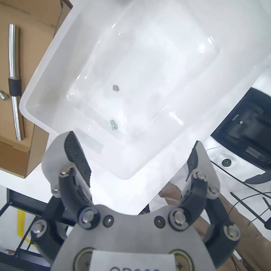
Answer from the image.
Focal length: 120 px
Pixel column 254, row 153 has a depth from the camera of 66.9 cm.
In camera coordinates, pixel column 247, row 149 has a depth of 66.1 cm.
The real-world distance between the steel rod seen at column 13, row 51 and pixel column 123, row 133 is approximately 25.5 cm.
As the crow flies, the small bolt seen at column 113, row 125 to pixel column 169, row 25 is 20.7 cm.
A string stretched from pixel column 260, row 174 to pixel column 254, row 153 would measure 20.5 cm.
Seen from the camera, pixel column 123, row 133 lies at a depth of 28.4 cm.
